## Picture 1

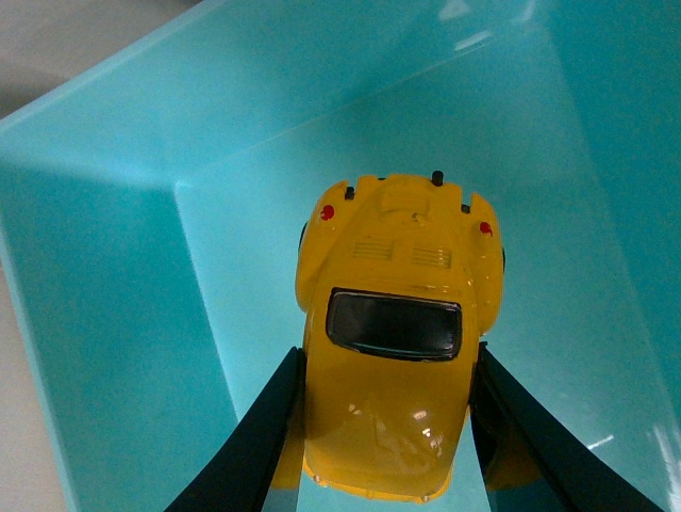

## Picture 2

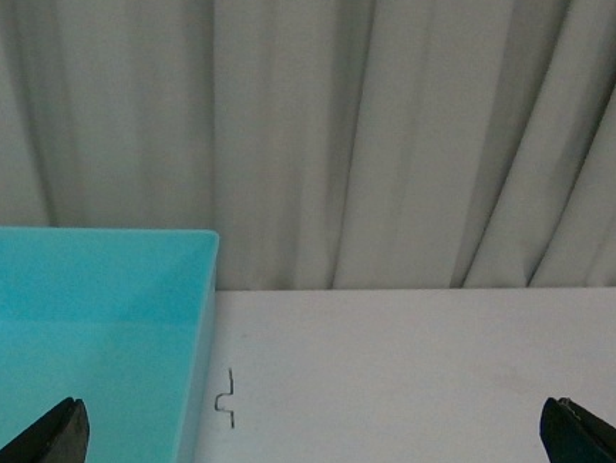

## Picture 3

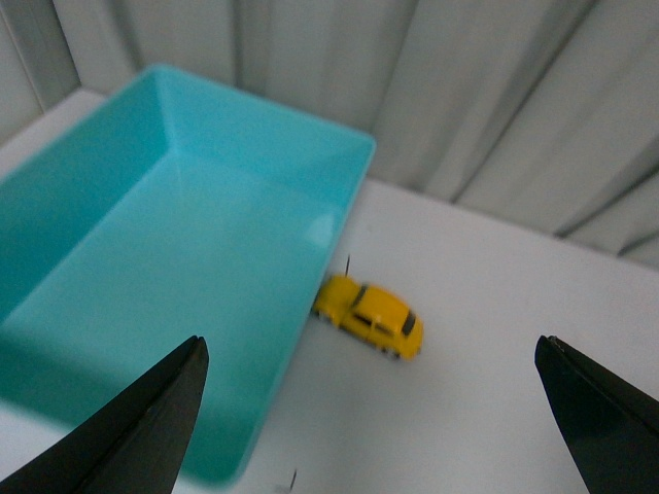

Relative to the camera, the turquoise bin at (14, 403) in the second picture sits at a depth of 42.6 cm.
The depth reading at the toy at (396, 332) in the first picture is 8.1 cm.
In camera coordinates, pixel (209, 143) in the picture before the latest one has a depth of 48.3 cm.
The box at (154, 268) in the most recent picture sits 38.4 cm from the camera.
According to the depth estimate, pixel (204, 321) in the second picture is 38.5 cm from the camera.
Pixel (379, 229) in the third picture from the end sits 8.7 cm from the camera.
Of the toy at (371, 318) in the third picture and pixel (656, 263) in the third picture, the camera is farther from pixel (656, 263) in the third picture.
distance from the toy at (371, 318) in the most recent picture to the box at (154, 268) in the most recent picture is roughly 20.6 cm
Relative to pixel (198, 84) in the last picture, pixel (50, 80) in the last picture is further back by 7.0 cm.
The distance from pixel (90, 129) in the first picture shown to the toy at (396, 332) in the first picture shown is 16.6 cm.
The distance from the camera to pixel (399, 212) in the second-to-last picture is 54.1 cm.
